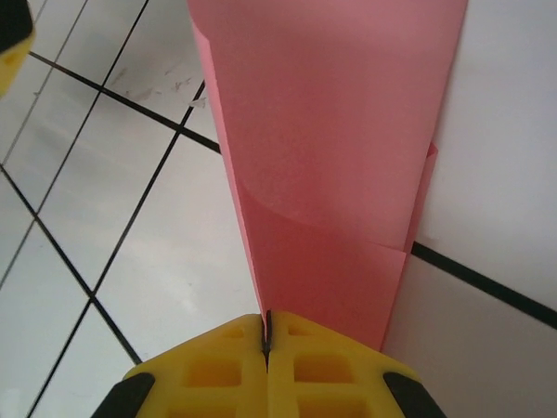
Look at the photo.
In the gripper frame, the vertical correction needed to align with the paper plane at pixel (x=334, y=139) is 0.035 m up.
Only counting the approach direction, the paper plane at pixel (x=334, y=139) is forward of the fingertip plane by 0.052 m.
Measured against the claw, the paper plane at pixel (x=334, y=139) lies right.
